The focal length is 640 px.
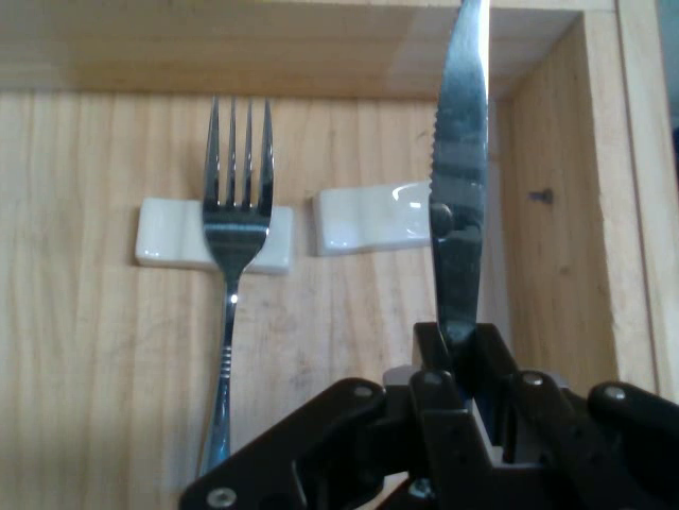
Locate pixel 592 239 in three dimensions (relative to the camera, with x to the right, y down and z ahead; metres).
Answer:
(0.102, -0.006, 0.261)

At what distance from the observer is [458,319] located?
0.177m

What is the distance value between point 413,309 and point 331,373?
52mm

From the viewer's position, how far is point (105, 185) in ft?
1.060

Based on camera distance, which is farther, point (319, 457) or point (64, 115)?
point (64, 115)

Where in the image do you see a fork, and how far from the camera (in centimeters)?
[236, 244], 30.3 centimeters

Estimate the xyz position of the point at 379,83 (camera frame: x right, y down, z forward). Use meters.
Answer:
(0.020, -0.087, 0.328)

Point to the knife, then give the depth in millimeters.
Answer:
(462, 213), 172 millimeters

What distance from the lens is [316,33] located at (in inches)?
11.06

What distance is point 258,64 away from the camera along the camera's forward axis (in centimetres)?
30.5

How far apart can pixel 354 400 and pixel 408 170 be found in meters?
0.223

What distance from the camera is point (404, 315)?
325mm

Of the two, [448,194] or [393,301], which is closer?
[448,194]

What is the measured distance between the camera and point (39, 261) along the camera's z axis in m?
0.314

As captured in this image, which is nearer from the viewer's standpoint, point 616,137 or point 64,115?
point 616,137

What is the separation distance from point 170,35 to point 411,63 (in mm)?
111

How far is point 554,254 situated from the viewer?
29.3cm

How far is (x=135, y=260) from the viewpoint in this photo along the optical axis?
31.7cm

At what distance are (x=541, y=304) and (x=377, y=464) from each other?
7.60 inches
